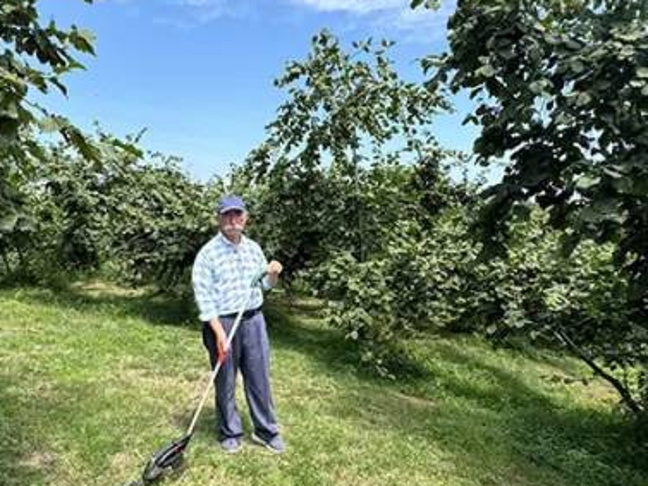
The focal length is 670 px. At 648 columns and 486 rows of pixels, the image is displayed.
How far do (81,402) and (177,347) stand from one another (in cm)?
276

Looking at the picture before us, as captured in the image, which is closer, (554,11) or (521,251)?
(554,11)

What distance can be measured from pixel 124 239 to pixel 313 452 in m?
8.14

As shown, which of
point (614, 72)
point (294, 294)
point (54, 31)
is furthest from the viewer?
point (294, 294)

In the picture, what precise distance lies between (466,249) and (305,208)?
3.63m

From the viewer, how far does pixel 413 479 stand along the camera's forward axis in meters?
4.61

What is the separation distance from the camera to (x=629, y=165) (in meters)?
4.02

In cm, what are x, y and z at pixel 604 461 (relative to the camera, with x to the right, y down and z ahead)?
(227, 178, 573)

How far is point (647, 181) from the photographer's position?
156 inches

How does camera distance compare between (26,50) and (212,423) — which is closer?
(26,50)

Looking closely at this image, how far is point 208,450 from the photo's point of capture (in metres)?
4.59

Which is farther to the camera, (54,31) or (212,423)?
(212,423)

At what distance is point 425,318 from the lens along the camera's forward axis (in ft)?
27.6

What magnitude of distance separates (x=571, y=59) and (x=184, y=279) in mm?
8108

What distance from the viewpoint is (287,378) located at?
719cm

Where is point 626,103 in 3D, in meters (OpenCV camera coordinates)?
(1.79, -0.83, 4.15)

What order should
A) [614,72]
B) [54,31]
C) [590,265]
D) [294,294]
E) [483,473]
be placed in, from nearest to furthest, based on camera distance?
[54,31] < [614,72] < [483,473] < [590,265] < [294,294]

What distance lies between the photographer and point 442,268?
809 centimetres

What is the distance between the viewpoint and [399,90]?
10.5 metres

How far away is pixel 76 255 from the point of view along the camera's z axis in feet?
42.0

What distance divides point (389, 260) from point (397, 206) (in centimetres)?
270

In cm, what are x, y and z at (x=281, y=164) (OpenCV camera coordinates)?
(-73, -132, 1108)

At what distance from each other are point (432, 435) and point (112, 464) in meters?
2.76
